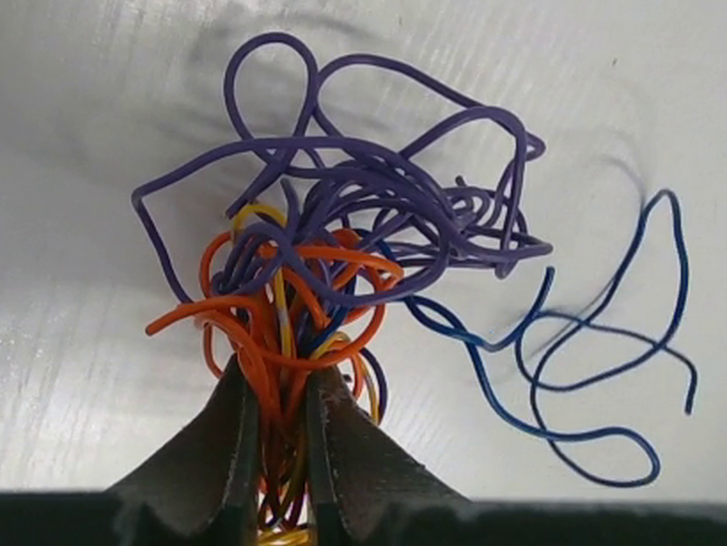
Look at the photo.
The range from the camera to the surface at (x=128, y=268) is 14.9 centimeters.
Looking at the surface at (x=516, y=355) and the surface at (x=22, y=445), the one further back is the surface at (x=516, y=355).
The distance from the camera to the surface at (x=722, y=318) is 29.3 centimeters.
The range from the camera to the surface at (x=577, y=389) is 27.0 centimeters.
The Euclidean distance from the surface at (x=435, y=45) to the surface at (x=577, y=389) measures 16.0 centimeters.
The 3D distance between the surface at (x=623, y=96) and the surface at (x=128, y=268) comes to 13.8 centimeters.
